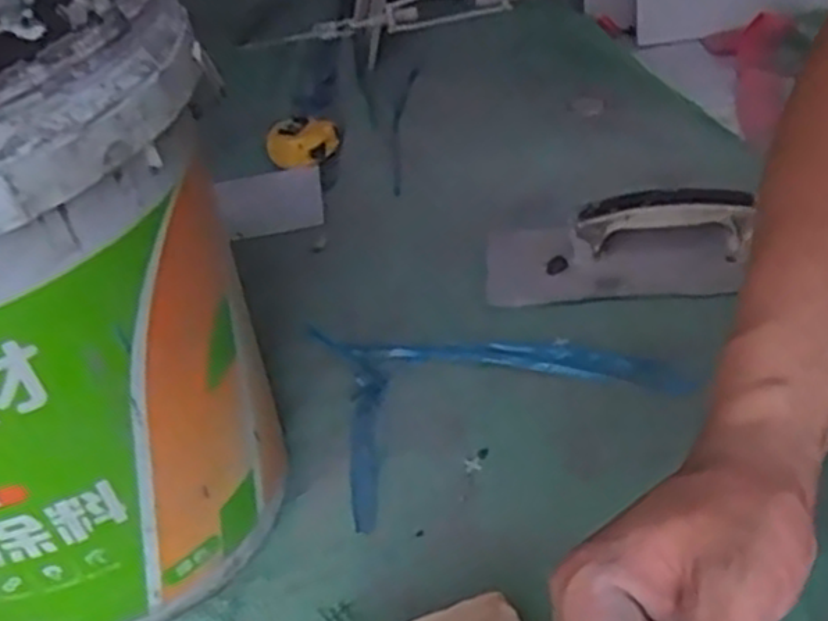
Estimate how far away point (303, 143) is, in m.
1.030
